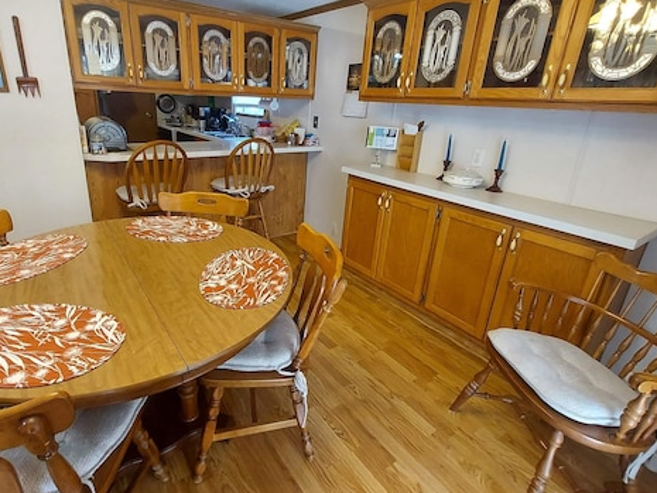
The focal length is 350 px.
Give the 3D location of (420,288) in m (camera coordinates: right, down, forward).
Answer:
(0.58, 0.27, 2.43)

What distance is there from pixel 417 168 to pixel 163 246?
1.99m

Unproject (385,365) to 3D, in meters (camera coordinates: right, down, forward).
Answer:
(0.29, 0.65, 2.04)

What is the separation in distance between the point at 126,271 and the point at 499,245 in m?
1.80

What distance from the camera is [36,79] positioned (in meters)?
1.78

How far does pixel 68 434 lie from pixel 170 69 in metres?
2.50

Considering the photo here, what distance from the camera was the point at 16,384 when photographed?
0.70 meters

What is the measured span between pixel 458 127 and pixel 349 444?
203 centimetres

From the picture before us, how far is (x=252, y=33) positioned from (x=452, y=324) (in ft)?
8.97

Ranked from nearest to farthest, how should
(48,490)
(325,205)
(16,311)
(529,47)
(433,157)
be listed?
(48,490) → (16,311) → (529,47) → (433,157) → (325,205)

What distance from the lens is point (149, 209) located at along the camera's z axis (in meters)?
2.31

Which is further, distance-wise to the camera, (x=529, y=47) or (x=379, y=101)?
(x=379, y=101)

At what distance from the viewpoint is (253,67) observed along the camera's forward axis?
292 cm

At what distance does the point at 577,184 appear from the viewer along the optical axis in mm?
2042

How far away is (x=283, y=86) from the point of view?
10.3 ft

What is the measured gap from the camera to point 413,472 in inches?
58.9

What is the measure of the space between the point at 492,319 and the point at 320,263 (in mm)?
1243

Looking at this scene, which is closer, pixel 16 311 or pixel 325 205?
pixel 16 311

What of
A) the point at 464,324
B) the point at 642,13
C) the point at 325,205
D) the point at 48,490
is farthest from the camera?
the point at 325,205

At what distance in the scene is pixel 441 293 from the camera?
2.32m

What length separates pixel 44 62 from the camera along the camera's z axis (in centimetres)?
179

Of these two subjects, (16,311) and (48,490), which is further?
(16,311)

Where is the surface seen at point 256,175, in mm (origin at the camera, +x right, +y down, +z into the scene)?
(-609, -587, 2783)
